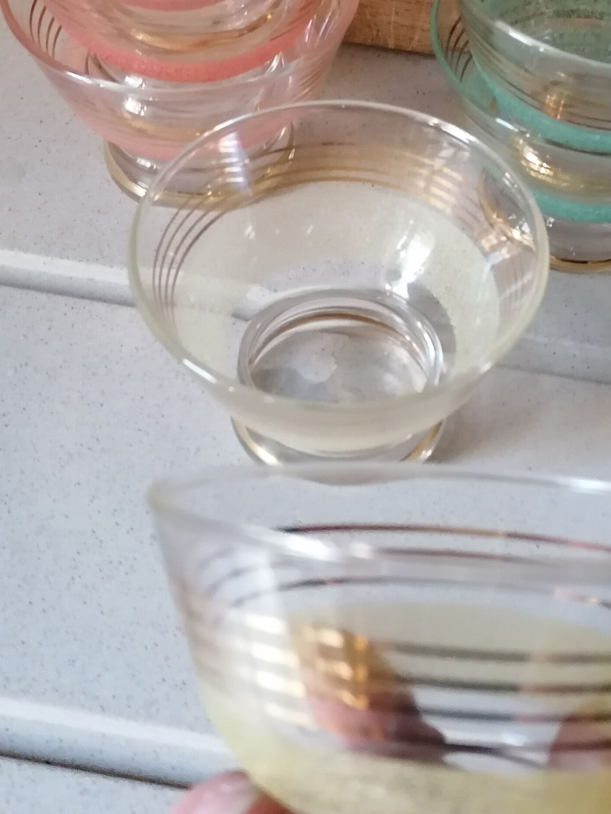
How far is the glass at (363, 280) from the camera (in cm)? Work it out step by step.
Edge pixels: (128, 270), (548, 270)
True size ≈ 8.8 cm
Size in the image = 548 - 128 = 420 px
Focal length ≈ 1360 px
Depth = focal length · true size / size in the image = 1360 · 8.8 / 420 = 28.5 cm
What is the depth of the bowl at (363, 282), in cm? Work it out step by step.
Edge pixels: (128, 272), (548, 272)
True size ≈ 8.8 cm
Size in the image = 548 - 128 = 420 px
Depth = focal length · true size / size in the image = 1360 · 8.8 / 420 = 28.5 cm
